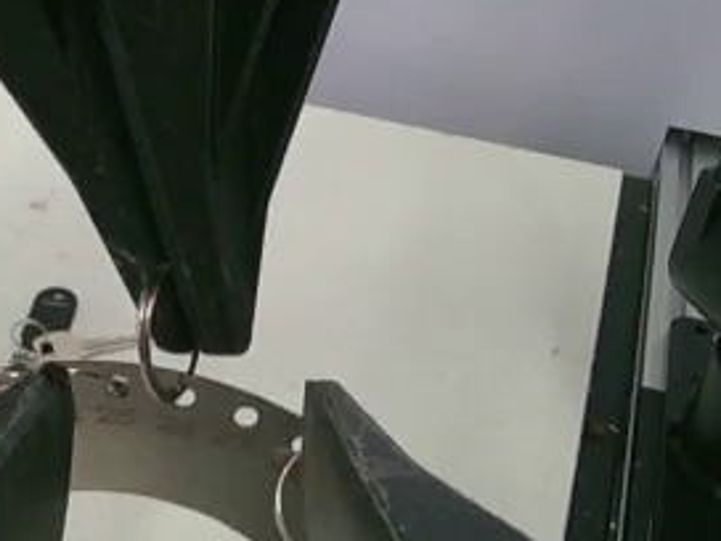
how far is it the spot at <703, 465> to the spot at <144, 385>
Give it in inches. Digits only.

13.5

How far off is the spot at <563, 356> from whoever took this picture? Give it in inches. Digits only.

21.2

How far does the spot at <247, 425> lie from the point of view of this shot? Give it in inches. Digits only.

7.2

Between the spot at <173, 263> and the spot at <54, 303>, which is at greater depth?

spot at <54, 303>

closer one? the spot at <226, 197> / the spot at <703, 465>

spot at <226, 197>

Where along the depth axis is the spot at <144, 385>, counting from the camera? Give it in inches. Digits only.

7.1

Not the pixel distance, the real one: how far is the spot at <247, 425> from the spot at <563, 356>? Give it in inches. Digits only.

14.8

